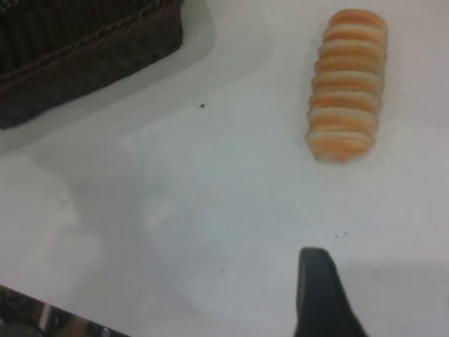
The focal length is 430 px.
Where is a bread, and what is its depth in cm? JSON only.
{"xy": [345, 102], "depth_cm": 38.2}
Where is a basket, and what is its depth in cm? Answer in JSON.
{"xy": [66, 48], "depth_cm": 39.3}
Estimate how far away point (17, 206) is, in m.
0.485
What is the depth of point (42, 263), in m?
0.461
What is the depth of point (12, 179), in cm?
49.6
